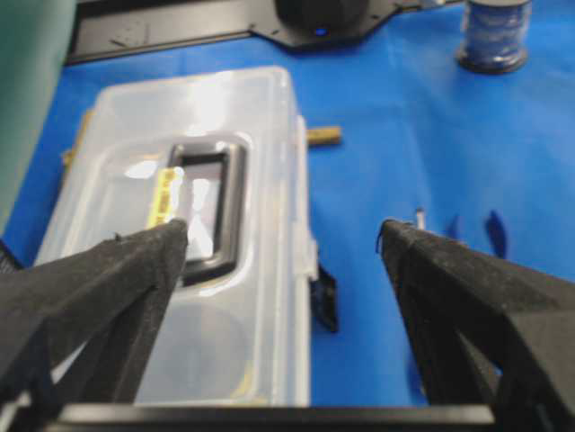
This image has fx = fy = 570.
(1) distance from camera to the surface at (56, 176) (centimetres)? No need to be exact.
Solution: 64 centimetres
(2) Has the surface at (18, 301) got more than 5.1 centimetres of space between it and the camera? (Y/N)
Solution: Y
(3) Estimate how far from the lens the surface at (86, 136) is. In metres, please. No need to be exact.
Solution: 0.45 metres
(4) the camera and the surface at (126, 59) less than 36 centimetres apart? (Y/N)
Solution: N
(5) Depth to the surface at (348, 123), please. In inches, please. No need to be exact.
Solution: 25 inches
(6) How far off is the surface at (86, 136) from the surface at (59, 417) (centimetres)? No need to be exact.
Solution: 39 centimetres
